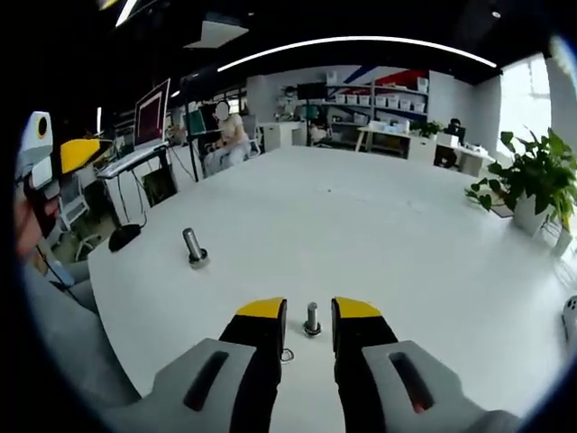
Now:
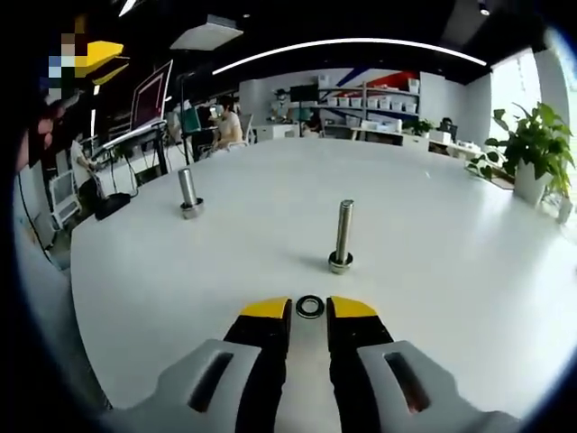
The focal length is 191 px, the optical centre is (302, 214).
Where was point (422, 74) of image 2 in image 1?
[431, 73]
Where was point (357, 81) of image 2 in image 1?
[365, 79]
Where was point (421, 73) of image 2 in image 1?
[430, 72]
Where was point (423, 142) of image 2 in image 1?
[430, 144]
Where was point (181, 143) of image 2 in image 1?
[187, 145]
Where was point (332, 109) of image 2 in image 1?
[340, 106]
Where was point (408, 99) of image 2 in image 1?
[417, 98]
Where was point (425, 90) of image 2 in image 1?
[433, 90]
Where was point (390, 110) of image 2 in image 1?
[399, 109]
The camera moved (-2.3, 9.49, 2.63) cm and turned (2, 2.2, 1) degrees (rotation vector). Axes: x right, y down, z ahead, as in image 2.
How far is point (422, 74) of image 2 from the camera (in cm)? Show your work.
In image 1: (431, 73)
Lens distortion: too large to triangulate
Estimated depth ≈ 280.5 cm
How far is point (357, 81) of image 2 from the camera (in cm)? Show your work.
In image 1: (365, 79)
Lens distortion: too large to triangulate
Estimated depth ≈ 355.9 cm
